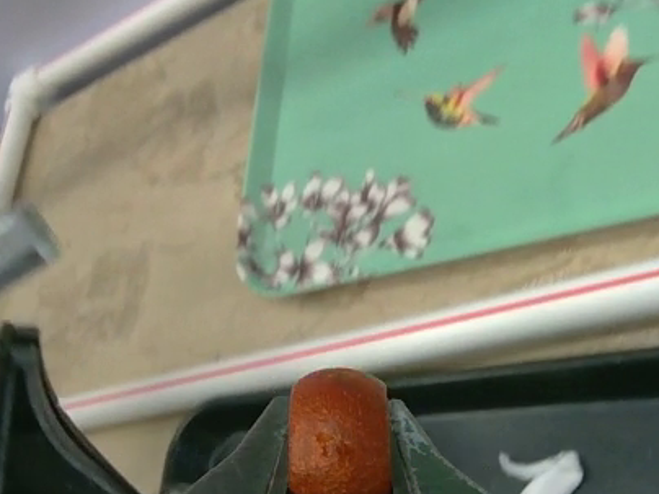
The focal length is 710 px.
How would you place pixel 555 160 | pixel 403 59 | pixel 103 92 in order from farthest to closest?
pixel 103 92, pixel 403 59, pixel 555 160

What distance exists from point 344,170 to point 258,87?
0.370 feet

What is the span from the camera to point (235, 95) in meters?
0.57

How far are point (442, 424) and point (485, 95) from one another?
0.19 m

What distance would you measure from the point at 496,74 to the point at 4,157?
1.695ft

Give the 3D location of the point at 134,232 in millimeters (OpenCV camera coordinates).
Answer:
(-156, -11, 575)

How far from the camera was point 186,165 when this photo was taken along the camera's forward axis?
0.57 m

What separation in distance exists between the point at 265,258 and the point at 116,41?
13.52 inches

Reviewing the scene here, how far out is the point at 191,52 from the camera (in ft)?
2.10

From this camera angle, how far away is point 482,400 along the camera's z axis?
333mm

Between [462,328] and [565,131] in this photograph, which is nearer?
[462,328]

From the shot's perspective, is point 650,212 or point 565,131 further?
point 565,131

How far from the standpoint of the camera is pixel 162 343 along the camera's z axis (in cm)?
49.8

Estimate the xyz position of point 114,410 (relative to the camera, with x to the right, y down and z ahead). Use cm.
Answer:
(-14.0, 10.7, 45.9)

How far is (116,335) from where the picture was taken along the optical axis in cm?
53.2

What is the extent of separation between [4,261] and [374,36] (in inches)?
12.23

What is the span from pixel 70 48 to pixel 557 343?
60.0 centimetres

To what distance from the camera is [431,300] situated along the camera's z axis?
0.38 m

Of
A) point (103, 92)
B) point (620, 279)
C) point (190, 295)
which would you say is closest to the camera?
point (620, 279)

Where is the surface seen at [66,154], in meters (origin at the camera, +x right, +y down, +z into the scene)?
(-0.253, -0.088, 0.697)

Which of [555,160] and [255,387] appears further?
[255,387]

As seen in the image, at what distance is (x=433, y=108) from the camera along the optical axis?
43.8 cm

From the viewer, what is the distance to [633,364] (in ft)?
0.94
